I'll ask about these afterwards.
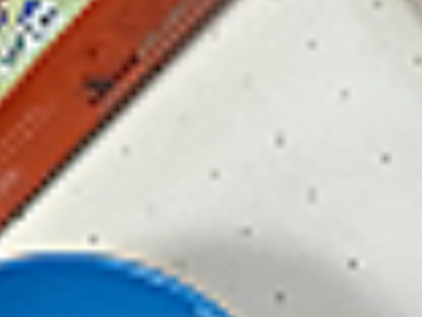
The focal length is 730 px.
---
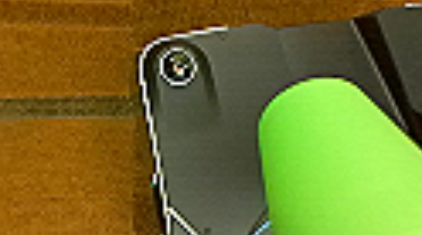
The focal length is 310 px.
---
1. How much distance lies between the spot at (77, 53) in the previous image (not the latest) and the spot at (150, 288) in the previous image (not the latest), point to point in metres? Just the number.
0.093
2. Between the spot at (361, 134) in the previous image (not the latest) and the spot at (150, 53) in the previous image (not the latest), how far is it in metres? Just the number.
0.078
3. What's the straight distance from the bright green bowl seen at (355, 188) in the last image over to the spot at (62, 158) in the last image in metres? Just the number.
0.699
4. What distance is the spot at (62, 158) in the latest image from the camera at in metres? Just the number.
0.694
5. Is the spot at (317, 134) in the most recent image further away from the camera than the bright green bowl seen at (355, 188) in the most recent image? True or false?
true
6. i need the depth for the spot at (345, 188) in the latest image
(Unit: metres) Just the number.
0.113
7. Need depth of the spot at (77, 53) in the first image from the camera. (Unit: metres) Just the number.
0.243
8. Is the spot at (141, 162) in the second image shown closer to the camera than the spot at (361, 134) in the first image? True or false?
false
